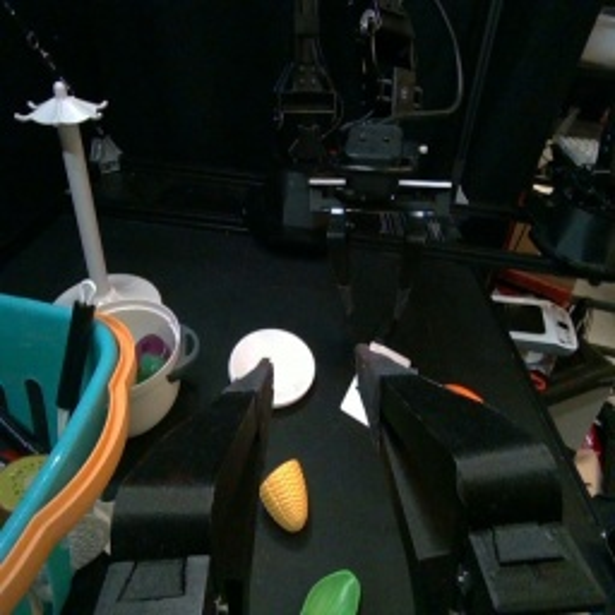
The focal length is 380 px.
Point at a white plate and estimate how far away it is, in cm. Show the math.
Location: (291, 356)
Endpoints: (241, 342), (309, 387)
Size in the image = √((309 - 241)² + (387 - 342)²) = 82 px
Actual size ≈ 10.0 cm
Depth = focal length × actual size / size in the image = 380 × 10.0 / 82 = 46.3 cm
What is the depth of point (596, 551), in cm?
35.1
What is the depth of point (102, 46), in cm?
79.4
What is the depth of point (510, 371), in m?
0.500
